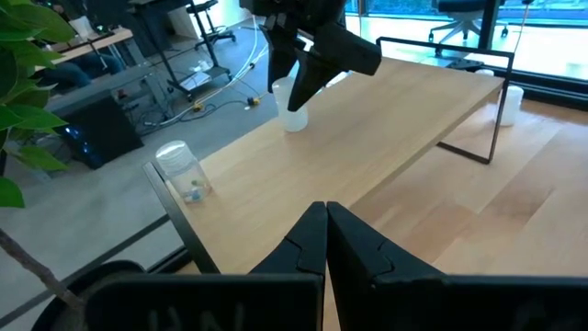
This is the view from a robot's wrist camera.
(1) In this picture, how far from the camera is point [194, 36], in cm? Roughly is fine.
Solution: 440 centimetres
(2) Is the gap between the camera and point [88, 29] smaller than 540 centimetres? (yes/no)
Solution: Yes
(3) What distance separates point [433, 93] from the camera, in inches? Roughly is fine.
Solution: 15 inches
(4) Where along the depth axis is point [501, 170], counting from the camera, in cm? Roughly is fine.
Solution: 45 centimetres
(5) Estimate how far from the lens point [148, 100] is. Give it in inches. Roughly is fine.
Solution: 123 inches
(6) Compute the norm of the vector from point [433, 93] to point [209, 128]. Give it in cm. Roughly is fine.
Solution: 252 centimetres
